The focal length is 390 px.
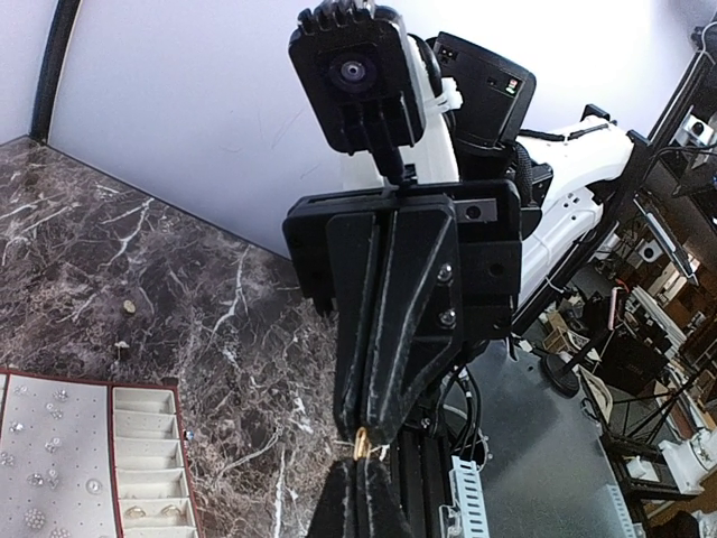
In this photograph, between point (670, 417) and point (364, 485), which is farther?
point (670, 417)

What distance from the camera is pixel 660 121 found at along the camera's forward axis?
1.614 feet

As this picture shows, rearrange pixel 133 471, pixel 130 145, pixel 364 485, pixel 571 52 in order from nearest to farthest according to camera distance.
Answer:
1. pixel 364 485
2. pixel 133 471
3. pixel 571 52
4. pixel 130 145

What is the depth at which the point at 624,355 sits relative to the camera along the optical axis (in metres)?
2.683

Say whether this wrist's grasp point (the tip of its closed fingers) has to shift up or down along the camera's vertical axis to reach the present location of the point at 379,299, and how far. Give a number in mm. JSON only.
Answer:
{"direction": "up", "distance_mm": 45}

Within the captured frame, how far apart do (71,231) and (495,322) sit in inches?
19.02

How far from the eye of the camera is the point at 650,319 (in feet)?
9.426

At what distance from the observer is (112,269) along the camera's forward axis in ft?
1.285

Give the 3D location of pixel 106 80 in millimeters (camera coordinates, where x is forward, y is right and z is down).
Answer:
(514, -415, -327)

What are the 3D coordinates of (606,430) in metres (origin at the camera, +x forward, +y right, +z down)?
(0.614, 0.524, 0.325)

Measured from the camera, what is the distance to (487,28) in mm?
463

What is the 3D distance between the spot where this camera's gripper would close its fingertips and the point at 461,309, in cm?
8.0

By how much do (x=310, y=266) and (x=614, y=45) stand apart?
2.102 feet

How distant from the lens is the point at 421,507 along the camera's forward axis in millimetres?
341

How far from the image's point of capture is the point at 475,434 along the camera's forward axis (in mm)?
461

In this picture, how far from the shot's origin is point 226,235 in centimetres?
56.3

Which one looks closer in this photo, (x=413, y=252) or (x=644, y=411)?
(x=413, y=252)

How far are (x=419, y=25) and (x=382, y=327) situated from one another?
52.2 cm

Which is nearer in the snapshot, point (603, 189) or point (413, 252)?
point (413, 252)

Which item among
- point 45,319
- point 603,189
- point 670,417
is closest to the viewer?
point 45,319

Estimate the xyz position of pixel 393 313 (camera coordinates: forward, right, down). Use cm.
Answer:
(11.3, 1.3, 1.3)

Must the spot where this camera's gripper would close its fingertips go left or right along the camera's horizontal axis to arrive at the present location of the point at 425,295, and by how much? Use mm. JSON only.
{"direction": "right", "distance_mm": 21}

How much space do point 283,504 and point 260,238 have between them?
458mm

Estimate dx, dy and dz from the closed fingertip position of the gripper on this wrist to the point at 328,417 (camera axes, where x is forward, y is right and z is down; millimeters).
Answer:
(299, -24, 102)

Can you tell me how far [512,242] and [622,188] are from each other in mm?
345

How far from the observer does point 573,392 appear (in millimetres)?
687

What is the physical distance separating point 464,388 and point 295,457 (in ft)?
0.909
